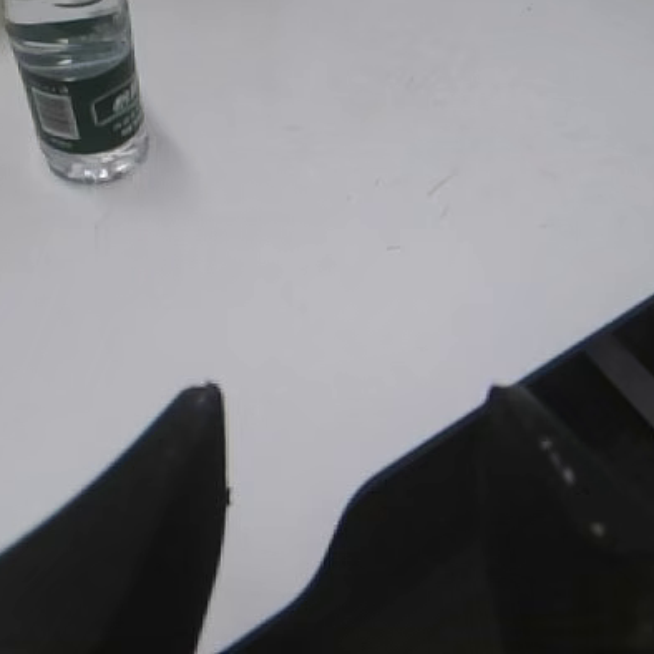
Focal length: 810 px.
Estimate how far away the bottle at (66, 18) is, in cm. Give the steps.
True size ~ 5.7 cm
Opposite edges: (5, 27), (128, 9)
Size in pixels = sqrt((128 - 5)**2 + (27 - 9)**2) = 124 px
Distance = focal length * true size / size in pixels = 810 * 5.7 / 124 = 37.2 cm
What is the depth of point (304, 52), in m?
0.545
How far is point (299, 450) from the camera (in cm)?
36.9
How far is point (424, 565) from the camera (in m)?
1.042
